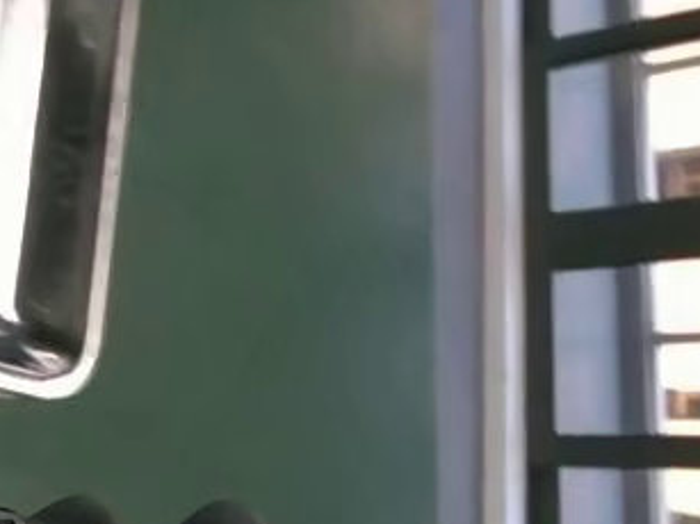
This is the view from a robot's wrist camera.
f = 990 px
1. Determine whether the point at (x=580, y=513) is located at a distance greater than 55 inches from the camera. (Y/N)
Y
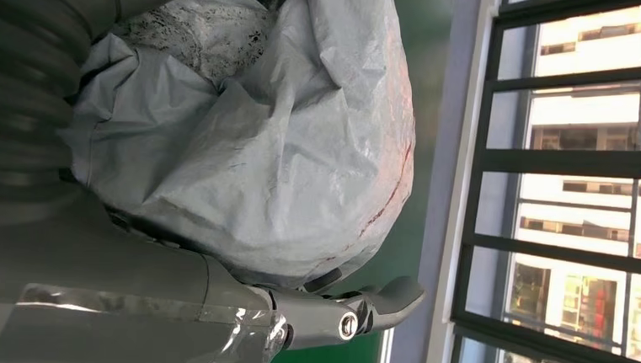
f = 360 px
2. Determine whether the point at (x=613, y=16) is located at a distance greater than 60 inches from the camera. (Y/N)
Y
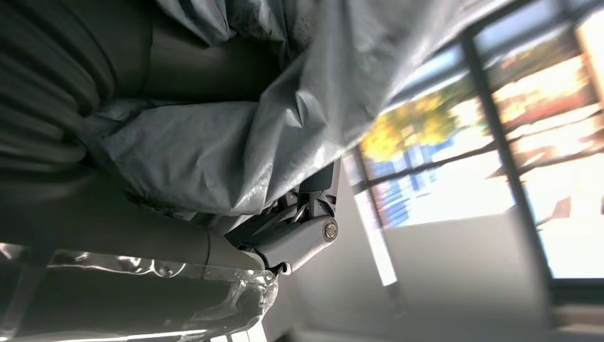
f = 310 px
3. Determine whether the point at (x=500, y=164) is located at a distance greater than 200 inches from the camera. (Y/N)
N
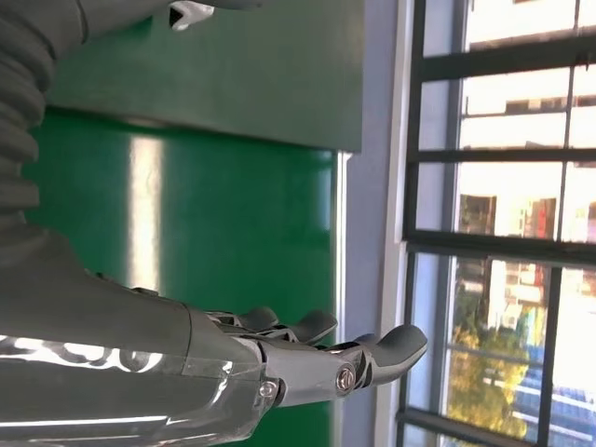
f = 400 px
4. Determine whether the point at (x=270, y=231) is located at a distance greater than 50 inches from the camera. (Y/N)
N
